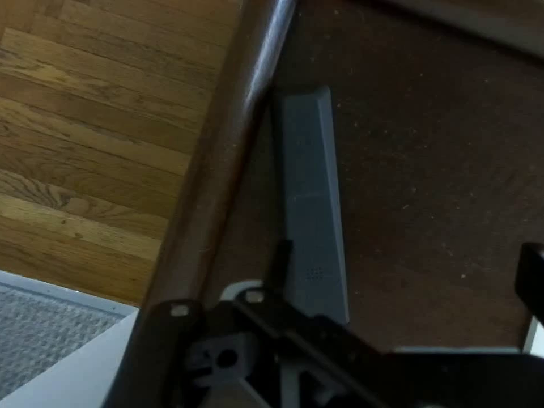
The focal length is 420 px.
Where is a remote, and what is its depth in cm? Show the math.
Position in the image: (313, 193)
Opposite edges: (284, 209), (339, 205)
Size in pixels = √((339 − 284)² + (209 − 205)²) = 55 px
Physical size ≈ 4.0 cm
Distance from the camera = focal length × physical size ÷ size in pixels = 420 × 4.0 ÷ 55 = 30.5 cm
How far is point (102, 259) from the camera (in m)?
0.976
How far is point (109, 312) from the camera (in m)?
0.969
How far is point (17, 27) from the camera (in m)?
0.949
